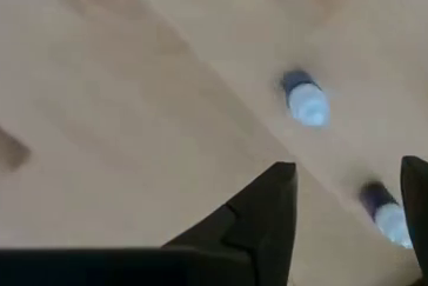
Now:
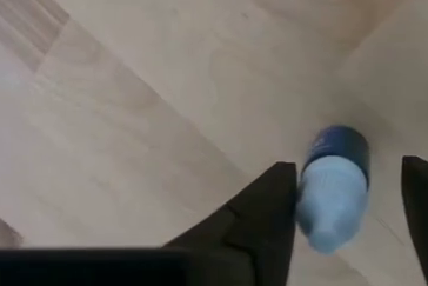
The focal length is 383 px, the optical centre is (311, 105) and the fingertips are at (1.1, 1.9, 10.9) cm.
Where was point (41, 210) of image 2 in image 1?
[58, 128]
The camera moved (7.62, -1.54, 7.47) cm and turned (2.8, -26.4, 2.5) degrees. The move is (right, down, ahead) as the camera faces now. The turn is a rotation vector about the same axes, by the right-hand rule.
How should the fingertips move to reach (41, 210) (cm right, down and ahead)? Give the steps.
Same point in image 1: (58, 128)
Lens distortion: small
Without the rotation = (58, 128) rotated by (-2.8, 26.4, -2.5) degrees = (264, 148)
Parallax in x = 264 - 41 = 223 px
Pixels from centre = 264 - 311 = -47 px
Depth = (focal length × move right - pixels from centre × move ahead) / parallax = (383 × 7.62 - (-47) × 7.47) / 223 = (2918.46 - (-351.09)) / 223 = 3269.55 / 223 = 14.7 cm
Right of the camera ≈ -10.5 cm
Down from the camera ≈ 4.1 cm
Offset = (right, down, depth) - fingertips = (-10.5, 4.1, 14.7) - (1.1, 1.9, 10.9) = (-11.6, 2.2, 3.8) cm
Is that point where the fingertips would close? no
